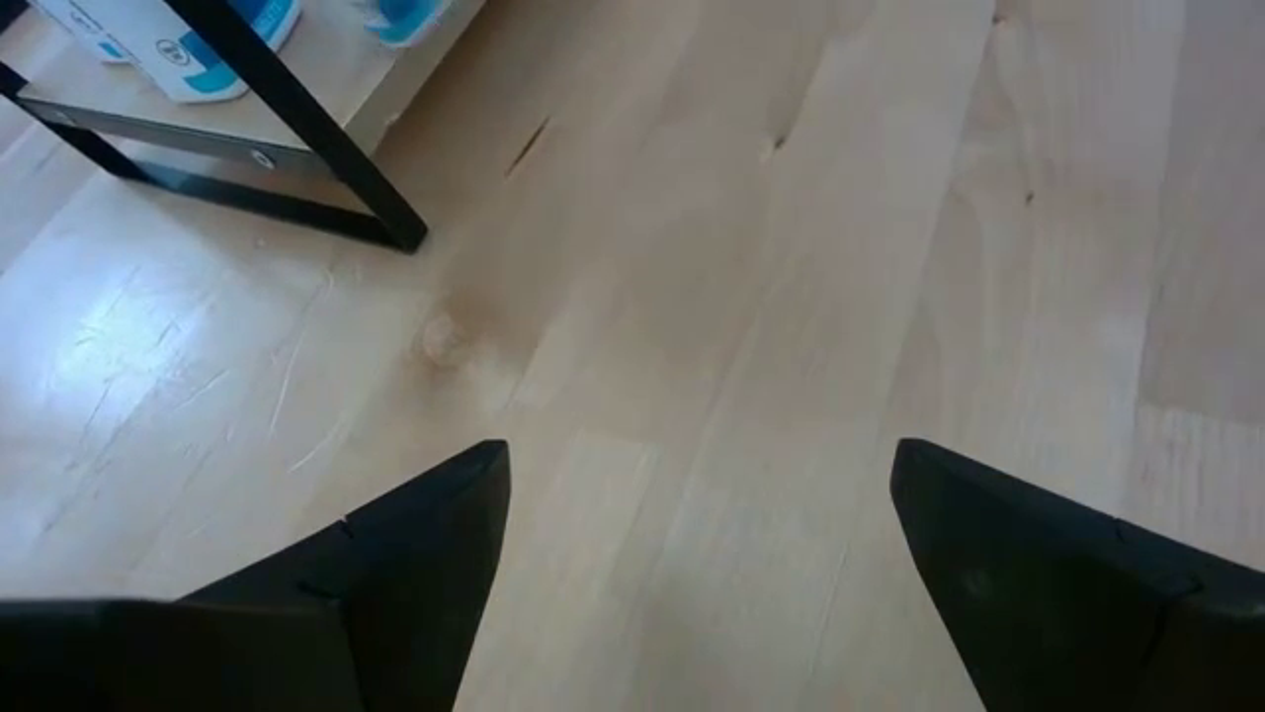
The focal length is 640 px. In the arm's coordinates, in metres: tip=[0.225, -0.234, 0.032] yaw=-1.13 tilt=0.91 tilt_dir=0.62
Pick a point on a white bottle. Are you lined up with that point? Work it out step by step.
White bottle: pixel (168, 52)
Spot straight below the gripper: (724, 541)
Offset right in the image ≈ -0.151 m
Offset up in the image ≈ 0.137 m
Image right, in the arm's axes = (cos(yaw), sin(yaw)) = (cos(-1.13), sin(-1.13)) = (0.427, -0.904)
Image up, in the arm's axes = (-sin(yaw), cos(yaw)) = (0.904, 0.427)
Move = offset right × image right + offset up × image up = -0.151 × (0.427, -0.904) + 0.137 × (0.904, 0.427) = (0.059, 0.195) m
Target = tip + move = (0.225, -0.234) + (0.059, 0.195) = (0.284, -0.039) m
Length of the move = √(0.059² + 0.195²) = 0.204 m
Lined up (within 0.02 m)? 0.204 ≥ 0.02, so no
